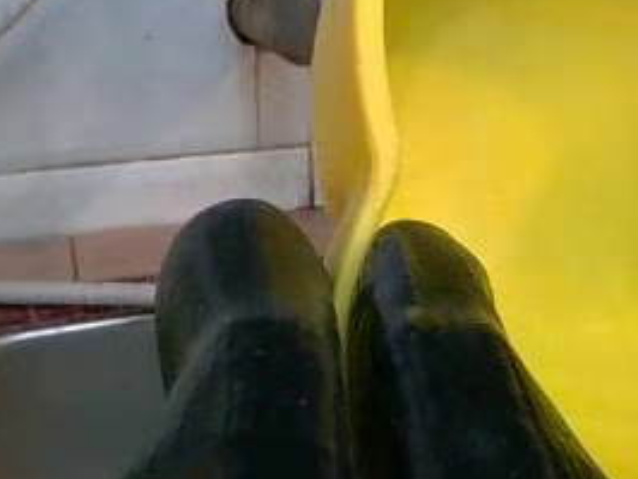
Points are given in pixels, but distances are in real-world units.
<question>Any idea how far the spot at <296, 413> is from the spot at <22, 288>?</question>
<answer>0.372 m</answer>
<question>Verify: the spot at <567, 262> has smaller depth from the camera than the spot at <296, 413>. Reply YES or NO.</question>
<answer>NO</answer>
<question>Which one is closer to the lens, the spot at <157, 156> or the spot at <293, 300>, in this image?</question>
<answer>The spot at <293, 300></answer>
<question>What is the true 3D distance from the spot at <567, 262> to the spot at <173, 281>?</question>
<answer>0.094 m</answer>
